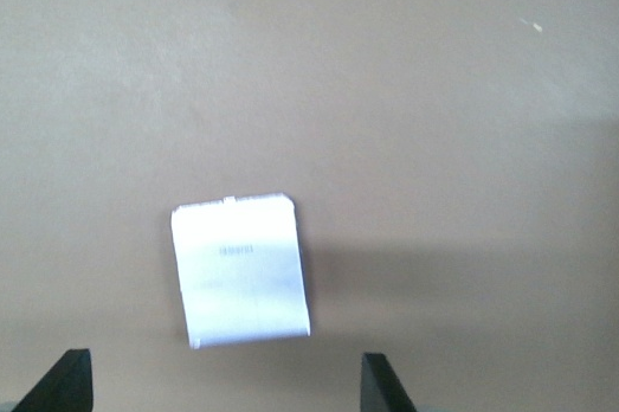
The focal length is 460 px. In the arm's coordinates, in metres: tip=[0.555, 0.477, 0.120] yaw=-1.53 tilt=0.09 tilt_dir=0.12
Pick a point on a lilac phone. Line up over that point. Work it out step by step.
Lilac phone: at (239, 270)
Spot straight below the gripper: (242, 292)
Gap right in the image ≈ -0.001 m
Gap up in the image ≈ 0.013 m
Image right, in the arm's axes = (cos(yaw), sin(yaw)) = (cos(-1.53), sin(-1.53)) = (0.041, -0.999)
Image up, in the arm's axes = (-sin(yaw), cos(yaw)) = (0.999, 0.041)
Move = gap right × image right + gap up × image up = -0.001 × (0.041, -0.999) + 0.013 × (0.999, 0.041) = (0.013, 0.002) m
Target = tip + move = (0.555, 0.477) + (0.013, 0.002) = (0.568, 0.479) m
Length of the move = √(0.013² + 0.002²) = 0.013 m
Lined up before the move (within 0.02 m)? 0.013 < 0.02, so yes
